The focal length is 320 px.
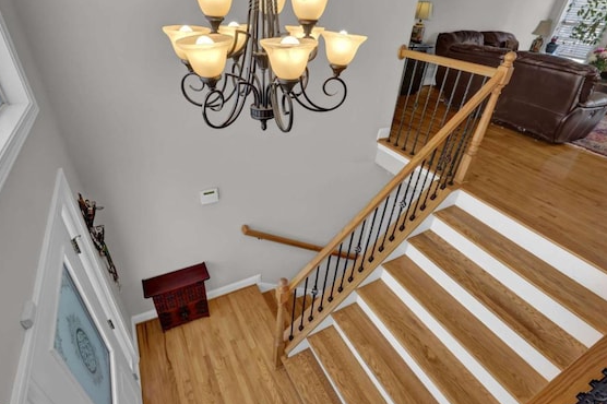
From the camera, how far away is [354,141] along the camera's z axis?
3384 millimetres

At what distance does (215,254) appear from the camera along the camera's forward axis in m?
3.23

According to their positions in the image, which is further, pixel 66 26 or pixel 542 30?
pixel 542 30

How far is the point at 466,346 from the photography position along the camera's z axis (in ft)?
7.32

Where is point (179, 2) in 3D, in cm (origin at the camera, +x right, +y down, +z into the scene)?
(-80, -128, 199)

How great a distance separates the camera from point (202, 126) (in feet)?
8.05

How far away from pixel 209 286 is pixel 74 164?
5.94ft

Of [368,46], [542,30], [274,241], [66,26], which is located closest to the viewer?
[66,26]

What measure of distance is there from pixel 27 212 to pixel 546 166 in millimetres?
4170

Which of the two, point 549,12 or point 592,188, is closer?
point 592,188

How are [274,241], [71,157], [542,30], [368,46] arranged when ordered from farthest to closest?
[542,30] > [274,241] > [368,46] > [71,157]

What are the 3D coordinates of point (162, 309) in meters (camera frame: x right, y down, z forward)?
(-1.34, 1.01, 2.98)

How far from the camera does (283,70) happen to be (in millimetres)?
1024

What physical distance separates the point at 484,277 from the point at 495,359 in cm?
59

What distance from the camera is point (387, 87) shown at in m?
3.24

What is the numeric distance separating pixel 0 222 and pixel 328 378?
8.03 ft

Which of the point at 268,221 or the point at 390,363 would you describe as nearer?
the point at 390,363

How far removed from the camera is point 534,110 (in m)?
3.77

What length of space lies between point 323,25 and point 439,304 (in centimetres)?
237

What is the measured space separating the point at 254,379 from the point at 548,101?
13.6 ft

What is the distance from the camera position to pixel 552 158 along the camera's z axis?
3.53 m

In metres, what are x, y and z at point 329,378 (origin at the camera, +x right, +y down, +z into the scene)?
(0.20, 1.38, 2.56)

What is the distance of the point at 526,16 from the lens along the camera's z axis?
677 cm
